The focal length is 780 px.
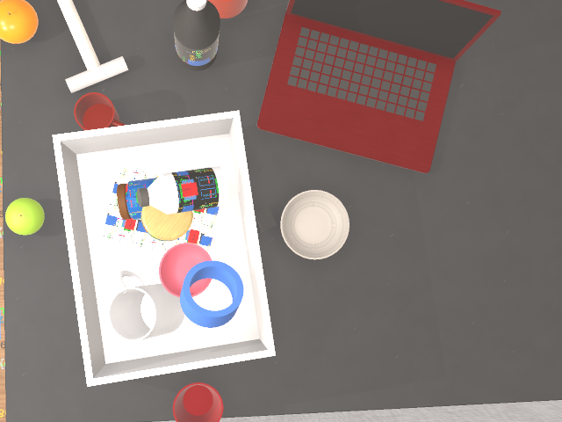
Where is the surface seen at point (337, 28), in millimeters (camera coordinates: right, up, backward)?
(105, 339, -1460)

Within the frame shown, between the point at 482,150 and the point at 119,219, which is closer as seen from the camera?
the point at 119,219

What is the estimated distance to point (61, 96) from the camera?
141.1cm

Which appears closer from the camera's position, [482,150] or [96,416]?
[96,416]

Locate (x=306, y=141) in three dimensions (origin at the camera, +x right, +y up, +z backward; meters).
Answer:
(0.048, 0.127, -1.449)

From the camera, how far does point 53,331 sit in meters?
1.386

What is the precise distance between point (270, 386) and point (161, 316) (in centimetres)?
28.8

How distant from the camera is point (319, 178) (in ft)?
4.765

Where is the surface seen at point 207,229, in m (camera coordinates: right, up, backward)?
(-0.132, -0.034, -1.411)

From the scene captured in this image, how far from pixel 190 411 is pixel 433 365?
1.492 feet

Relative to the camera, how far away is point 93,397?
138.7 centimetres

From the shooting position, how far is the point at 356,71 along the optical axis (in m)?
1.459

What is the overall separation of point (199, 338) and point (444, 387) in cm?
46.3

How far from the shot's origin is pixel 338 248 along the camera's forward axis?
1.422m

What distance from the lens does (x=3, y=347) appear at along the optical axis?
85.55 inches

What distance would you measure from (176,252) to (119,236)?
0.132 meters

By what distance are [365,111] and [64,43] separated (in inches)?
22.22

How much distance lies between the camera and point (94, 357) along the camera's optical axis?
126.8cm

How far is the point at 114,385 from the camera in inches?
54.80

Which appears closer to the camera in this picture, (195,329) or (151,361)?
(151,361)

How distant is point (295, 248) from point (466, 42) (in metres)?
0.478
